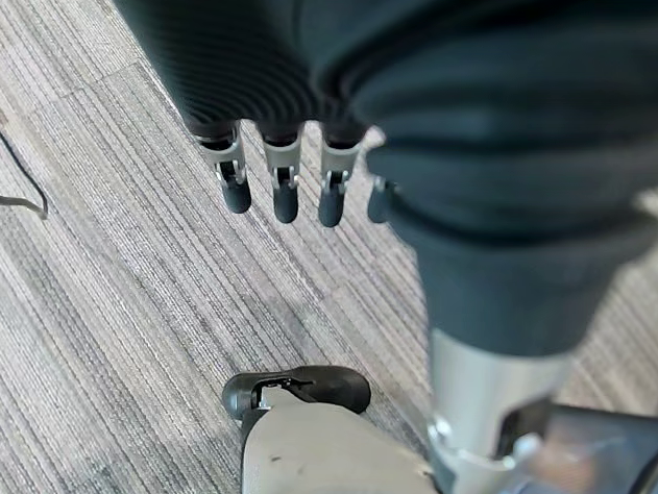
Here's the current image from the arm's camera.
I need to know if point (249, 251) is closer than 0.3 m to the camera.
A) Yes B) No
B
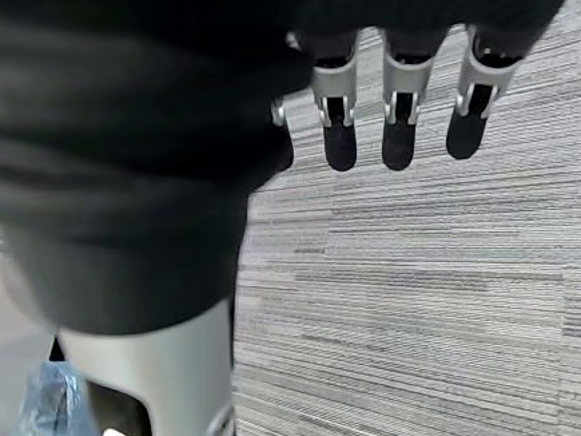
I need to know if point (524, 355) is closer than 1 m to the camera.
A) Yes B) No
A
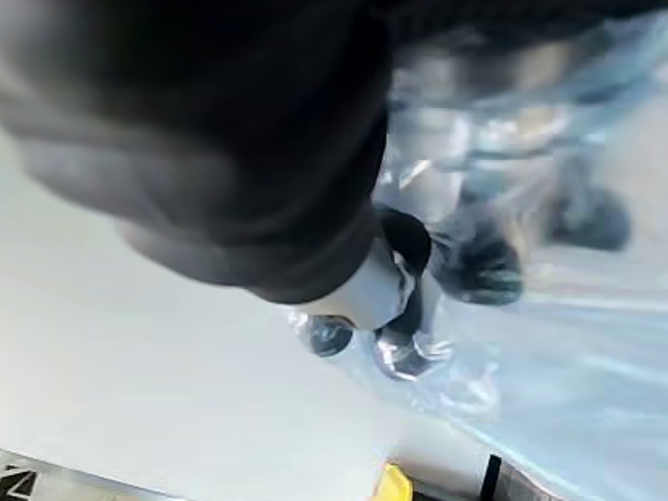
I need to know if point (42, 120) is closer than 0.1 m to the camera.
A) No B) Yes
B
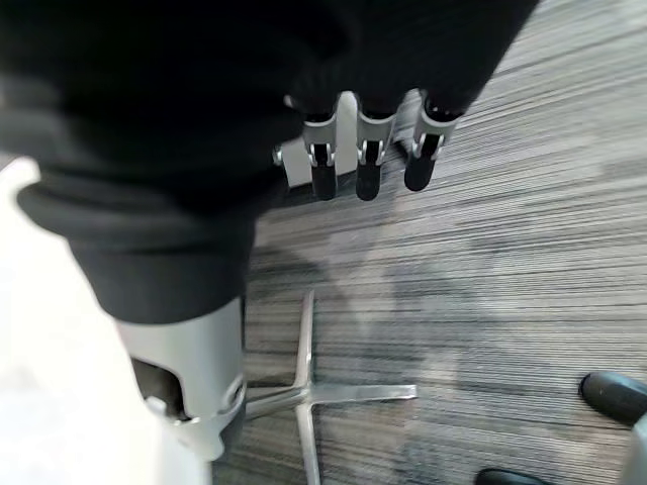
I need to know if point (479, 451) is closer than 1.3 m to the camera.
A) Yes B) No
A
